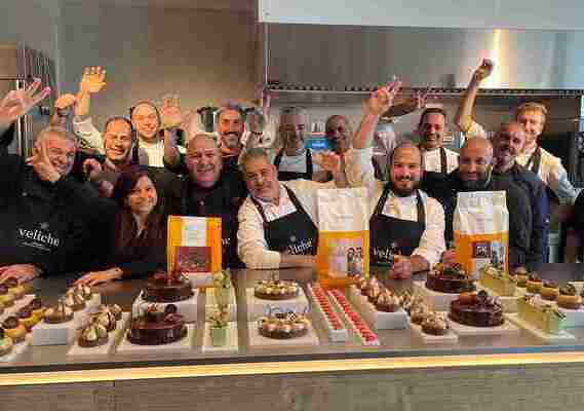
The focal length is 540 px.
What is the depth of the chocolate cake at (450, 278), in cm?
169.1
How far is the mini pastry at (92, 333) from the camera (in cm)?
133.1
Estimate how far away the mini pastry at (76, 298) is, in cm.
153.7
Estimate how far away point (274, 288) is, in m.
1.639
